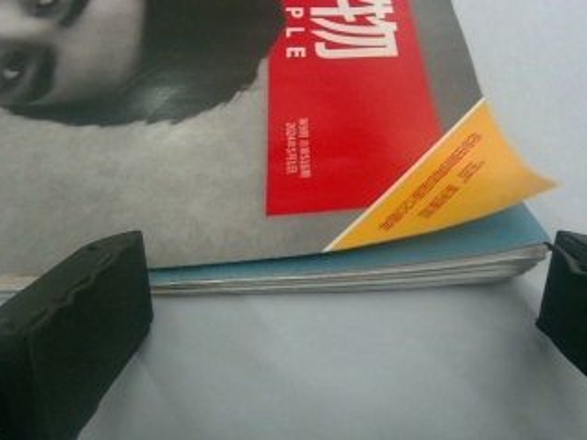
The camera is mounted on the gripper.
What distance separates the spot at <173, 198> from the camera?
about 11.9 centimetres
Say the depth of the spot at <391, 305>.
about 10.6 centimetres
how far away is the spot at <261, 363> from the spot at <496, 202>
about 7.8 centimetres
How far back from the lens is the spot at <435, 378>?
about 9.7 centimetres
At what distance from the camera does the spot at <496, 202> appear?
about 11.1 centimetres
